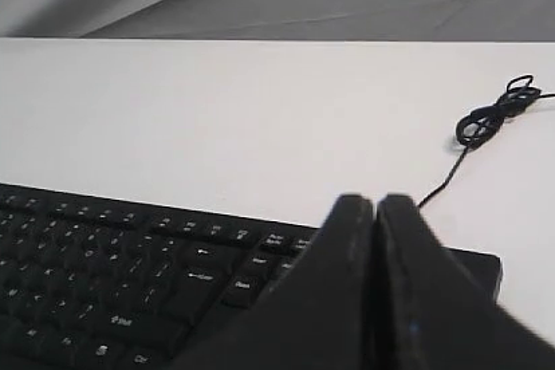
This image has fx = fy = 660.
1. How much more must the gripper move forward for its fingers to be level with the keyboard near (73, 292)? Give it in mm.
That'd be 215 mm.
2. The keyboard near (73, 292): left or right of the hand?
Left, no doubt.
